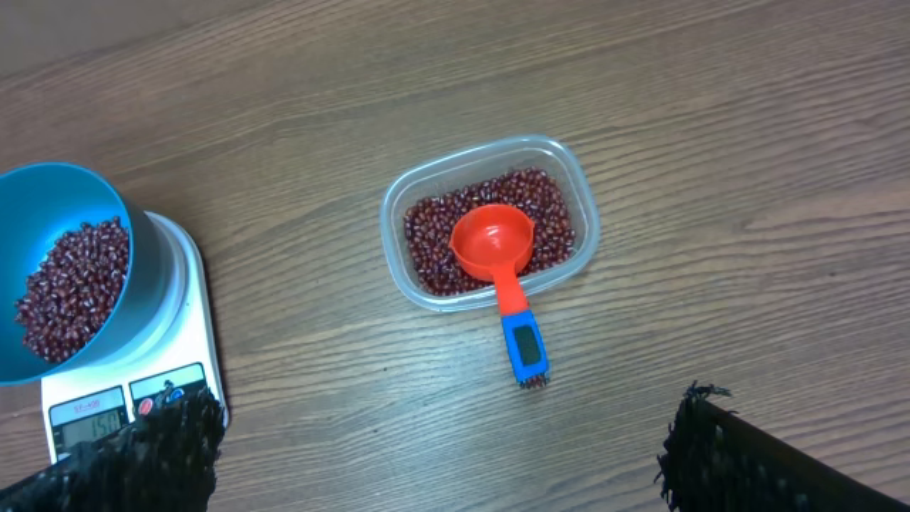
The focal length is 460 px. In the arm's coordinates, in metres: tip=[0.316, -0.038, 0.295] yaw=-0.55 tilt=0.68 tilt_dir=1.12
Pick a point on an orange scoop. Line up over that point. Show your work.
Orange scoop: at (491, 242)
Where the gripper would land: (479, 382)
Offset right in the picture ≈ 0.010 m
Offset up in the picture ≈ 0.113 m
Picture right, in the arm's axes = (cos(yaw), sin(yaw)) = (cos(-0.55), sin(-0.55)) = (0.853, -0.523)
Picture up, in the arm's axes = (-sin(yaw), cos(yaw)) = (0.523, 0.853)
Move = offset right * picture right + offset up * picture up = 0.010 * (0.853, -0.523) + 0.113 * (0.523, 0.853) = (0.068, 0.091) m
Target = tip + move = (0.316, -0.038) + (0.068, 0.091) = (0.384, 0.053) m
Length of the move = sqrt(0.068^2 + 0.091^2) = 0.114 m
Lined up to begin with (within 0.02 m)? 0.114 >= 0.02, so no
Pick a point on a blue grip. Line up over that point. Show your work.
Blue grip: at (519, 324)
Where the gripper would land: (479, 382)
Offset right in the picture ≈ 0.028 m
Offset up in the picture ≈ 0.039 m
Picture right, in the arm's axes = (cos(yaw), sin(yaw)) = (cos(-0.55), sin(-0.55)) = (0.853, -0.523)
Picture up, in the arm's axes = (-sin(yaw), cos(yaw)) = (0.523, 0.853)
Move = offset right * picture right + offset up * picture up = 0.028 * (0.853, -0.523) + 0.039 * (0.523, 0.853) = (0.044, 0.019) m
Target = tip + move = (0.316, -0.038) + (0.044, 0.019) = (0.360, -0.019) m
Length of the move = sqrt(0.044^2 + 0.019^2) = 0.048 m
Lined up to begin with (within 0.02 m)? 0.048 >= 0.02, so no
